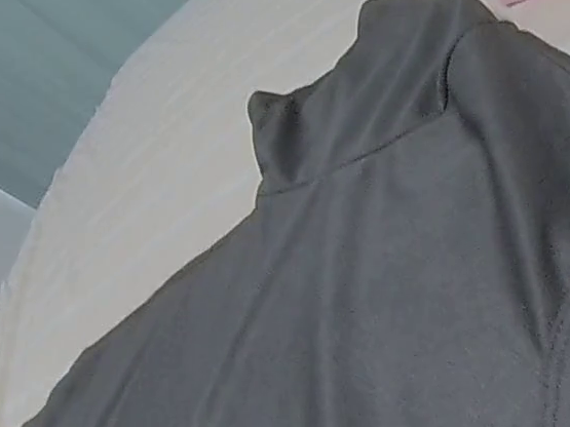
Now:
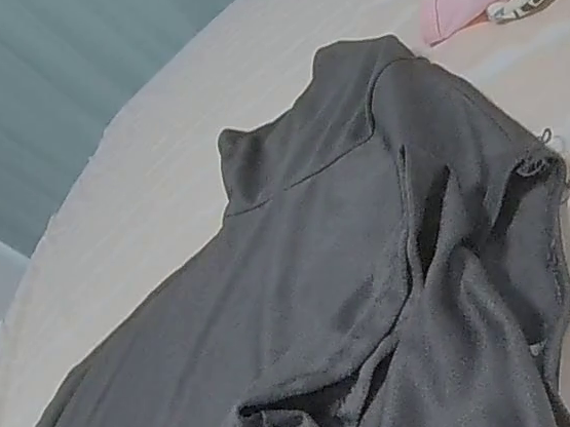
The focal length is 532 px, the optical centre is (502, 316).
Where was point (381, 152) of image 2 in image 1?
[461, 136]
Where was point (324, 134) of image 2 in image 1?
[380, 106]
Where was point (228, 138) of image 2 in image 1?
[260, 101]
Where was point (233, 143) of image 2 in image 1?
[266, 107]
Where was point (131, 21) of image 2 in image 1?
out of view
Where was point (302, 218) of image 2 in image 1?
[359, 208]
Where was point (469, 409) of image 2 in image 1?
out of view
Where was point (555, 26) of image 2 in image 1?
out of view
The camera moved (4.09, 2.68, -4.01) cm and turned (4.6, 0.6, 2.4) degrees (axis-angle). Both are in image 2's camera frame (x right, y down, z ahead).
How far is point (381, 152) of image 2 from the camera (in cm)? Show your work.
Same point in image 1: (461, 136)
Lens distortion: too large to triangulate
Depth by eye ≈ 27.1 cm
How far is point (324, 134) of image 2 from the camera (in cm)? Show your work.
Same point in image 1: (380, 106)
Lens distortion: too large to triangulate
Depth by eye ≈ 31.6 cm
